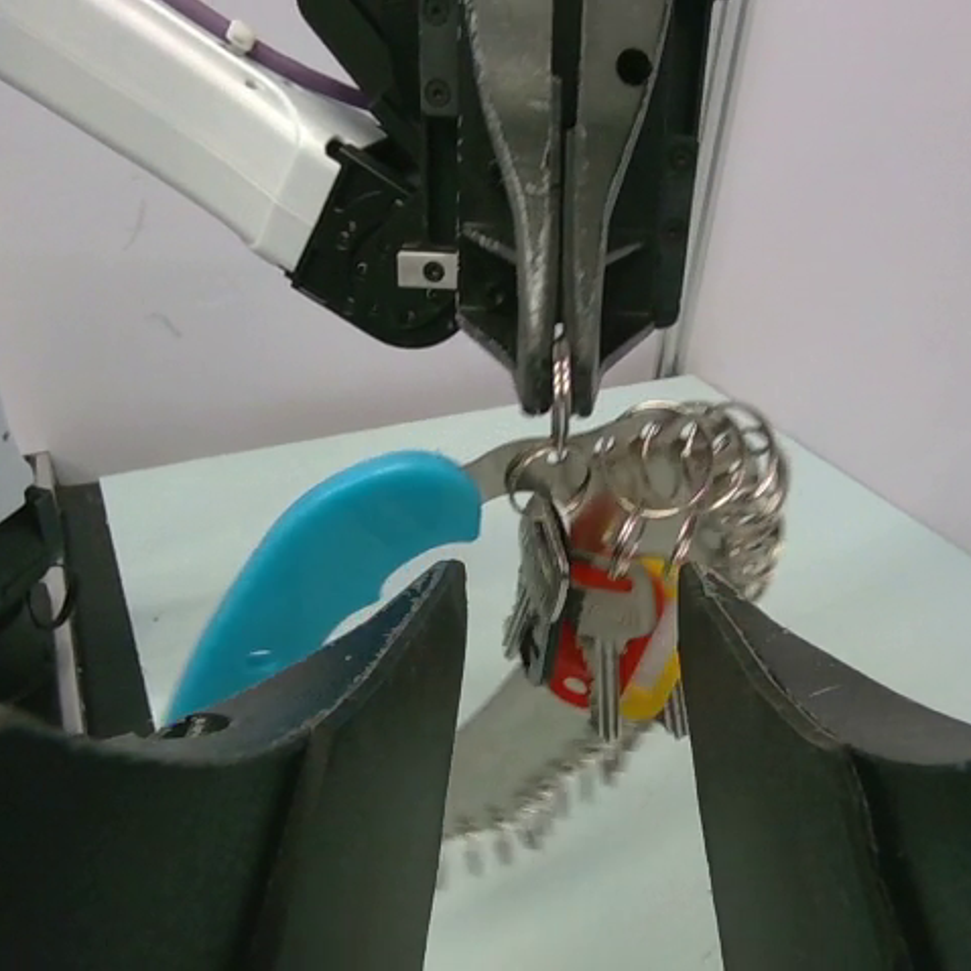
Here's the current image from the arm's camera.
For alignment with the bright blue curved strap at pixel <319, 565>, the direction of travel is left.
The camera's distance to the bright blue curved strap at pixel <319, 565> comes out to fifteen centimetres.
